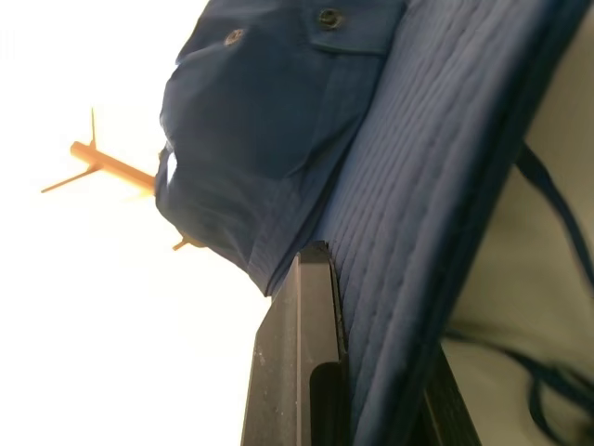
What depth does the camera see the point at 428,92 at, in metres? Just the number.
0.075

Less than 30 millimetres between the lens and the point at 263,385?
no

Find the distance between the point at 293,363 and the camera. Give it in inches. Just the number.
2.4

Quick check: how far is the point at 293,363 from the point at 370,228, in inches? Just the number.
1.1

